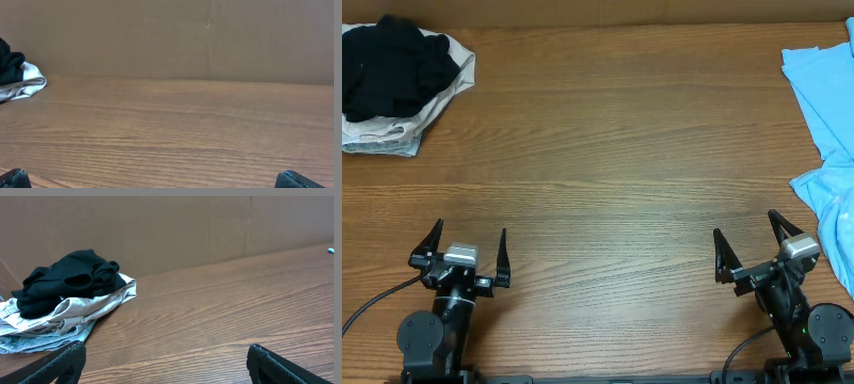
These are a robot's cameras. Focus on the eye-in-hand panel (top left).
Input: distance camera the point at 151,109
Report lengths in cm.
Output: around 53.3 cm
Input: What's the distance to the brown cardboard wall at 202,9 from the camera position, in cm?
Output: around 56.7 cm
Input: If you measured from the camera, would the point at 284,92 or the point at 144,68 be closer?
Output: the point at 284,92
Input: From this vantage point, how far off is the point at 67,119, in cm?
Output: around 52.2 cm
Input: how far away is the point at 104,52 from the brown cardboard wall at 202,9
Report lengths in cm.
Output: around 27.8 cm
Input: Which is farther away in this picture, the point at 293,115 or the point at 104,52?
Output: the point at 104,52
